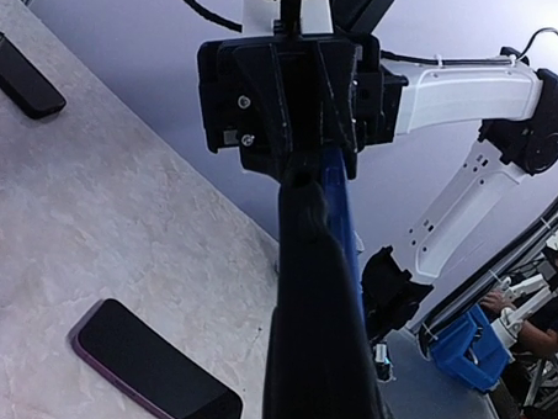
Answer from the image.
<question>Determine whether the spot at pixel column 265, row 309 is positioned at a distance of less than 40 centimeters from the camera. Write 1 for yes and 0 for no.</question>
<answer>0</answer>
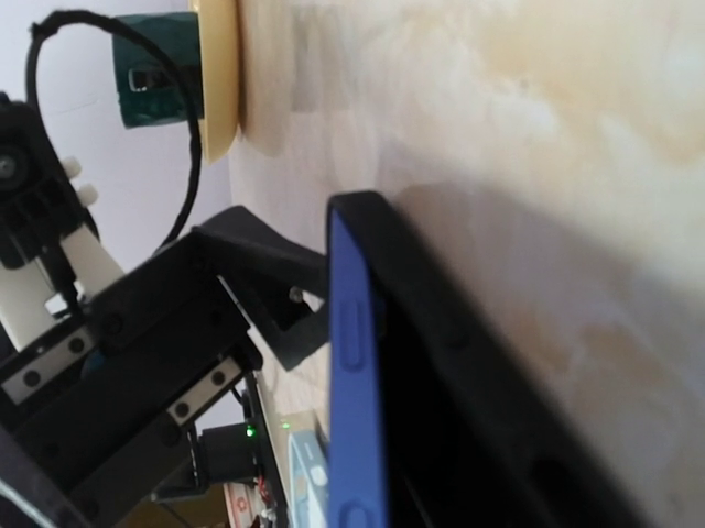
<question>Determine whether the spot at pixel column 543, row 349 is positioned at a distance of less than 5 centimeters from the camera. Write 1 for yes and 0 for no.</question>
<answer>0</answer>
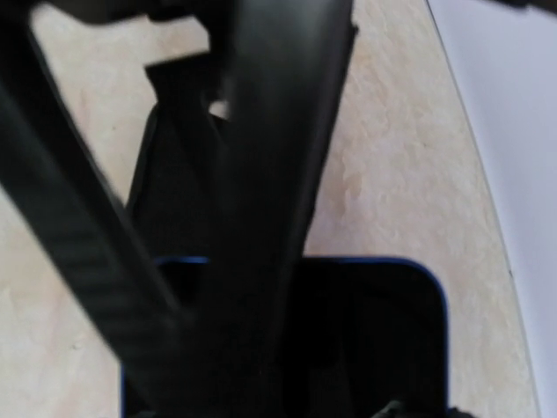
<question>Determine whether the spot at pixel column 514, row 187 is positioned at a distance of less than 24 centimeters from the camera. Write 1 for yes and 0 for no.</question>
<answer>0</answer>
